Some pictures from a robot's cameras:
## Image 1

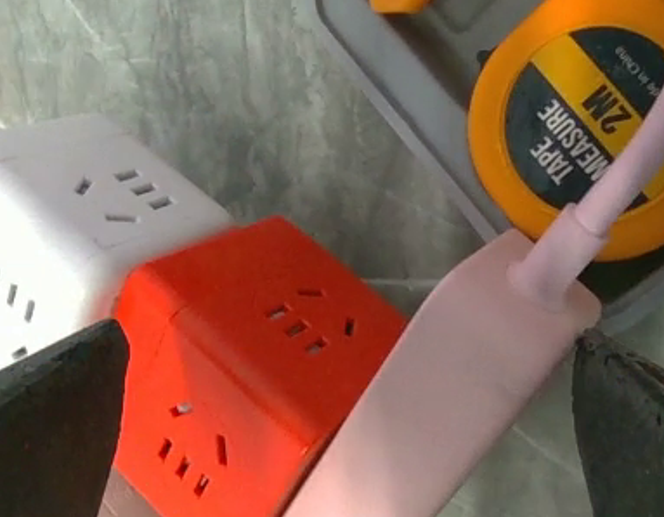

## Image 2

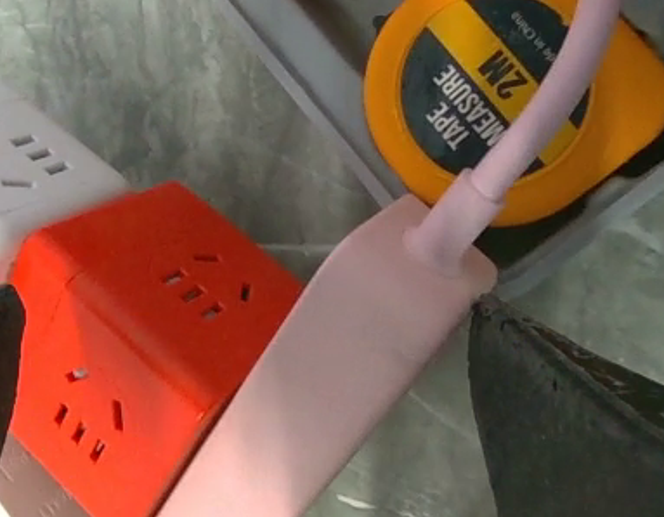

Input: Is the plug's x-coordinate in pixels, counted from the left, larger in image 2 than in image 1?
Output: No
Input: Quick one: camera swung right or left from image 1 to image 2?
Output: Right
